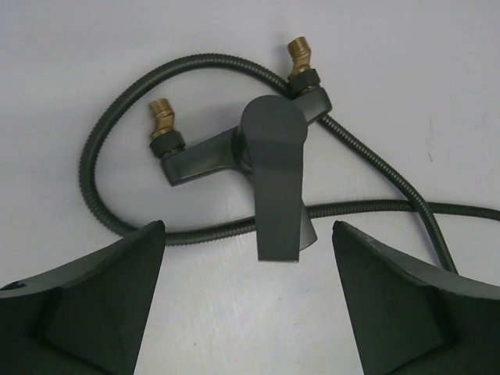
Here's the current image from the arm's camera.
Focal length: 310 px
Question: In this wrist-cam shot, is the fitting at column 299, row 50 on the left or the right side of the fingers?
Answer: Right for the fitting at column 299, row 50.

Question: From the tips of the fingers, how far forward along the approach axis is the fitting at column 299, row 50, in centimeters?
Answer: That'd be 20.9 cm.

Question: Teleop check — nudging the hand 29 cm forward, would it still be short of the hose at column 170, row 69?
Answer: No

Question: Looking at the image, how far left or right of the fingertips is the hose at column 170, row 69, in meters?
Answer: It comes to 0.074 m to the left.

